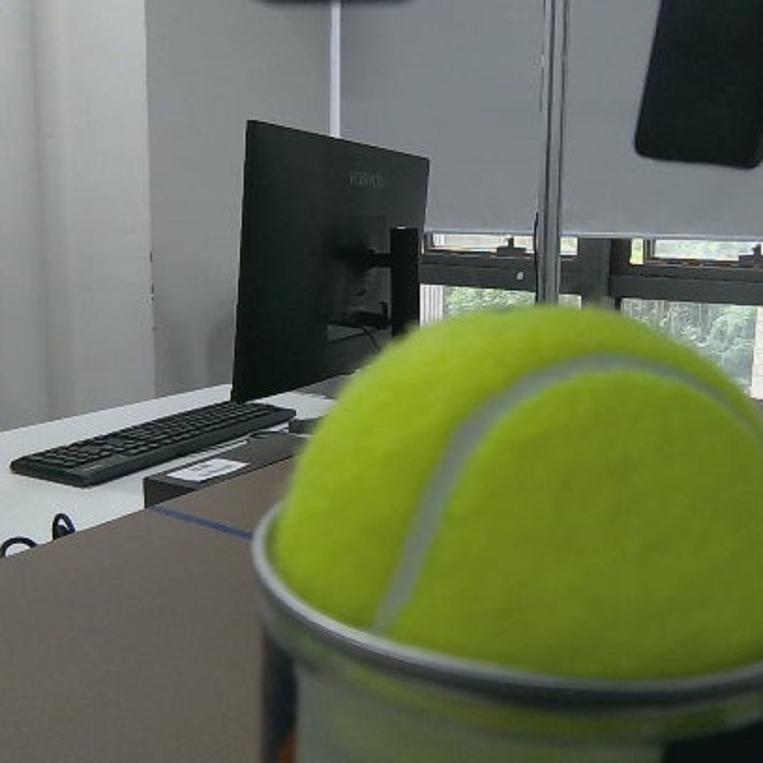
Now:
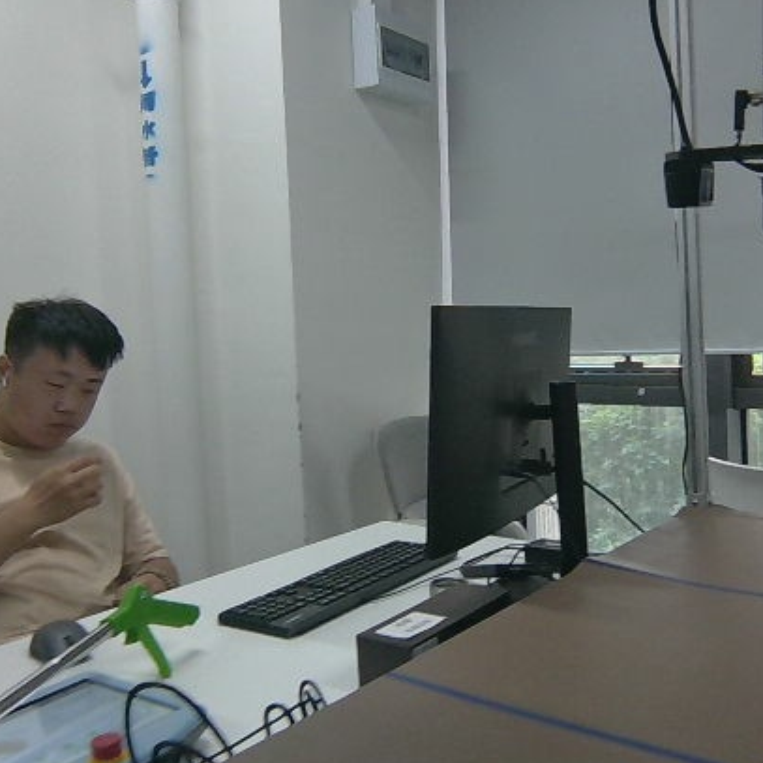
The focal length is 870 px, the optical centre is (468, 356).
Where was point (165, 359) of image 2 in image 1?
[4, 207]
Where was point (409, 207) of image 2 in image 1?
[285, 62]
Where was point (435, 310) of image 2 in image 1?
[254, 127]
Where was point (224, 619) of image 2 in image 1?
[15, 467]
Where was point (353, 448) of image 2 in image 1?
[213, 316]
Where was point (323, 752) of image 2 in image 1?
[41, 578]
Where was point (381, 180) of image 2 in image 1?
[253, 29]
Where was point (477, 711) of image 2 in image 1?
[235, 542]
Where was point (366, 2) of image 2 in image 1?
out of view
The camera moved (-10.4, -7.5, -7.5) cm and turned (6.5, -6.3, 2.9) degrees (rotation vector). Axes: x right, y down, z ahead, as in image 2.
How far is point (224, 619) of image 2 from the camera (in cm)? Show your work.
Same point in image 1: (15, 467)
Lens distortion: small
Corrected for the turn = (15, 467) rotated by (-6.5, 6.3, -2.9) degrees = (130, 581)
Disparity in x = 130 − 224 = -94 px
Pixels from centre = 130 − 468 = -338 px
Depth = (focal length × move right − pixels from centre × move ahead) ÷ disparity = (870 × (-10.4) − (-338) × (-7.5)) ÷ (-94) = (-9048 − 2535) ÷ (-94) = -11583 ÷ (-94) = 123.2 cm
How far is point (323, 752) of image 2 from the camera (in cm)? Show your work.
Same point in image 1: (41, 578)
Lens distortion: small
Corrected for the turn = (41, 578) rotated by (-6.5, 6.3, -2.9) degrees = (155, 693)
Disparity in x = 155 − 323 = -168 px
Pixels from centre = 155 − 468 = -313 px
Depth = (focal length × move right − pixels from centre × move ahead) ÷ disparity = (870 × (-10.4) − (-313) × (-7.5)) ÷ (-168) = (-9048 − 2347.5) ÷ (-168) = -11395.5 ÷ (-168) = 67.8 cm
